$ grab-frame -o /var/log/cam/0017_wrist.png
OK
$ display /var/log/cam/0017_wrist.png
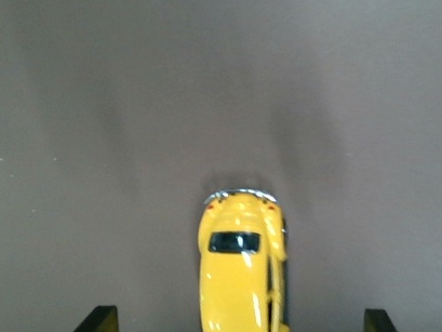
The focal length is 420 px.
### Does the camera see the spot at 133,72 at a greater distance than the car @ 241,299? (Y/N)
Y

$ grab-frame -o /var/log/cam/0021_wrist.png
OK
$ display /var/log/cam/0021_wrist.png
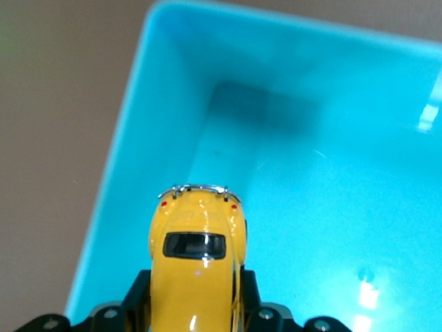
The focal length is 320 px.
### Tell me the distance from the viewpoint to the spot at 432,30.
~8.5 inches

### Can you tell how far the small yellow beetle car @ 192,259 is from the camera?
~5.4 inches

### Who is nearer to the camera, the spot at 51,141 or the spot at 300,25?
the spot at 300,25

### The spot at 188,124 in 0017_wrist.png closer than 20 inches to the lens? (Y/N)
Y

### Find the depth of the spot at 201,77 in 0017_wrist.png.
~9.0 inches

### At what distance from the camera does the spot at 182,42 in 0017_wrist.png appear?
~9.0 inches

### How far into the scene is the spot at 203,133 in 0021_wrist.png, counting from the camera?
~10.1 inches

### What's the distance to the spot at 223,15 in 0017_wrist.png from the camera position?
~8.7 inches

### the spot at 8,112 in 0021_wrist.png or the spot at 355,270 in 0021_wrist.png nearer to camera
the spot at 355,270 in 0021_wrist.png

